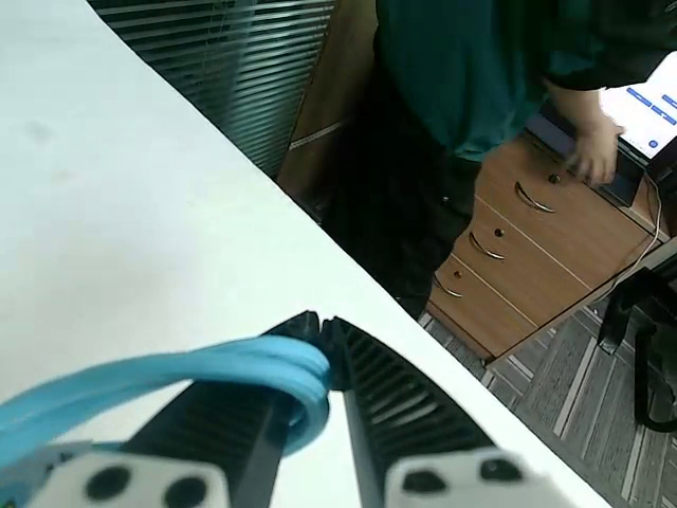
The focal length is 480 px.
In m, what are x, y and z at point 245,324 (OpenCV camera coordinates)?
(-0.081, 0.055, 0.376)

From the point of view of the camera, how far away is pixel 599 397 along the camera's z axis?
1.431 m

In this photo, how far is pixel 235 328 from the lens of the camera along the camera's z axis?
1.217 ft

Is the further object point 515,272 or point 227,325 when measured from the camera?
point 515,272

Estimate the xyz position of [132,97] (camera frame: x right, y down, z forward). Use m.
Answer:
(-0.209, -0.151, 0.463)

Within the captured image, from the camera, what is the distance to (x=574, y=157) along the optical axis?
2.763 ft

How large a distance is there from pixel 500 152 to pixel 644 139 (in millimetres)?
268

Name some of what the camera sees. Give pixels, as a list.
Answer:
- strap (160, 382)

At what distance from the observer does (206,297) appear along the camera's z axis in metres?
0.377

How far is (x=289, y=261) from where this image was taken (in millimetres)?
425

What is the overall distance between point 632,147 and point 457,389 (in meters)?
0.762

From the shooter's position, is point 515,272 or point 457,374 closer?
point 457,374

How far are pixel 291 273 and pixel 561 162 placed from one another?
2.171ft

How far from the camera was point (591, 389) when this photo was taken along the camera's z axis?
1.436 meters

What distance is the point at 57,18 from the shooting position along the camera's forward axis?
0.481 metres

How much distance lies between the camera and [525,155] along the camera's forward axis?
90.7cm

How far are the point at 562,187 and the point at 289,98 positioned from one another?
57.9 cm

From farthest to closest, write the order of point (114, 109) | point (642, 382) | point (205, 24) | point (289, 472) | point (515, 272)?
1. point (642, 382)
2. point (515, 272)
3. point (205, 24)
4. point (114, 109)
5. point (289, 472)
